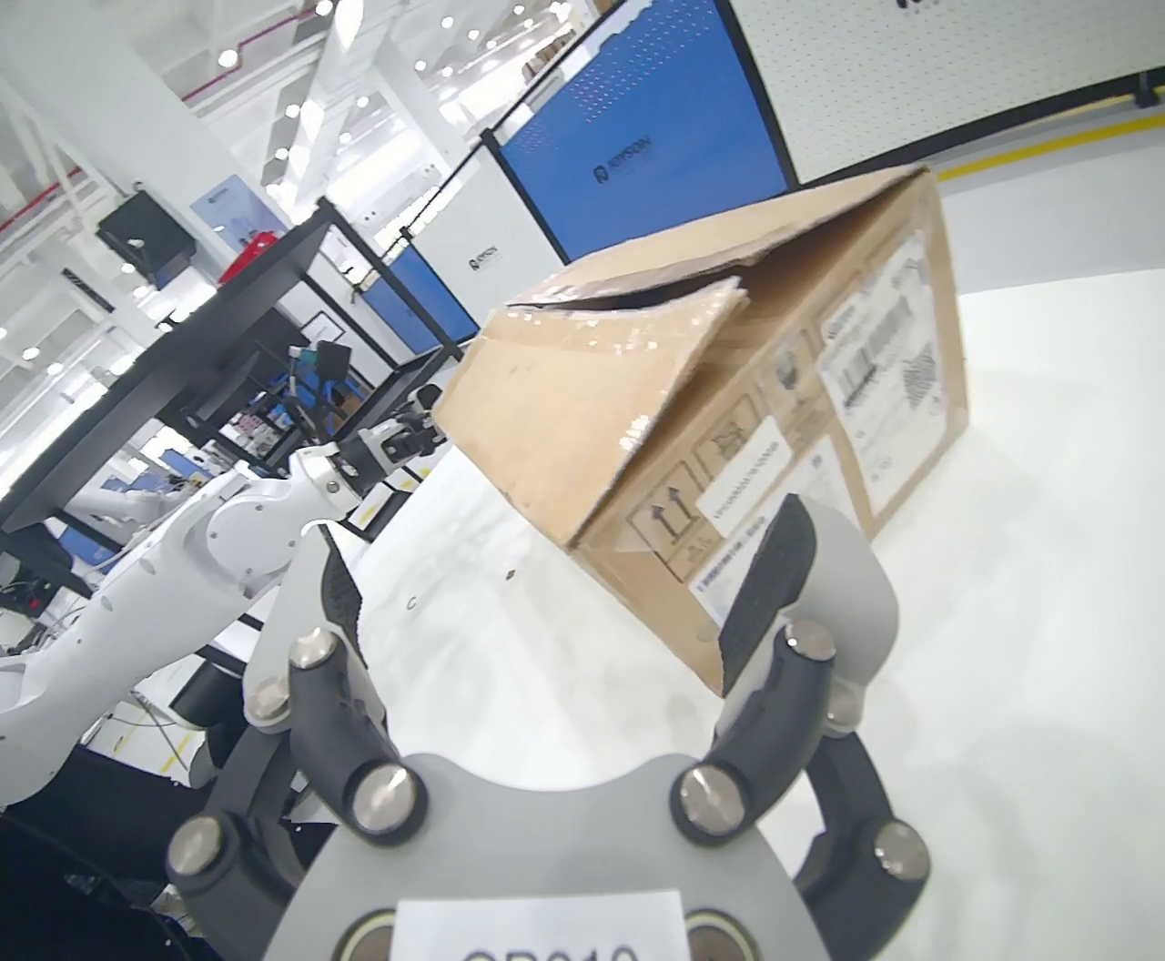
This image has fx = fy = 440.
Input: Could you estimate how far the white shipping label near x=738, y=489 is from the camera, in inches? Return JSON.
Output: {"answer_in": 7.8}
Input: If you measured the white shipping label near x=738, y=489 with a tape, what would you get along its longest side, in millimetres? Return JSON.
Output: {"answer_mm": 53}
